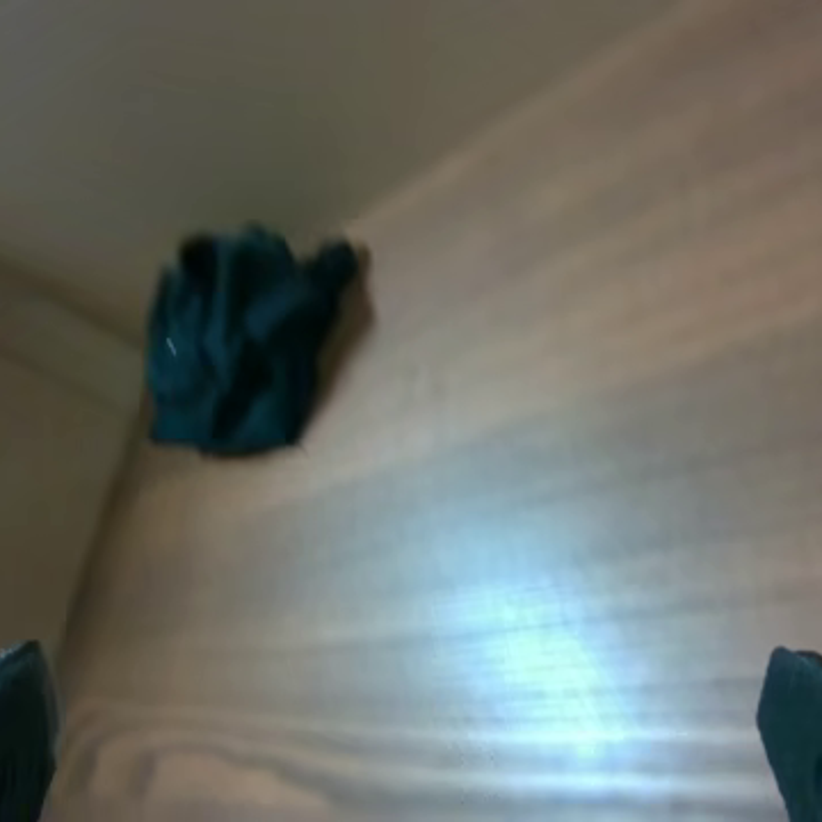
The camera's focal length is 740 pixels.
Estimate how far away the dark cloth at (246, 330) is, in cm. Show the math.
True span ~ 24.8 cm
Endpoints: (222, 452), (266, 232)
Span in pixels = sqrt((266 - 222)**2 + (452 - 232)**2) = 224 px
Depth = focal length * true span / span in pixels = 740 * 24.8 / 224 = 81.9 cm
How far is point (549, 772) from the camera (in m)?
0.42
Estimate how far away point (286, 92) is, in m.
0.77
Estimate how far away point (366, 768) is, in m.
0.51
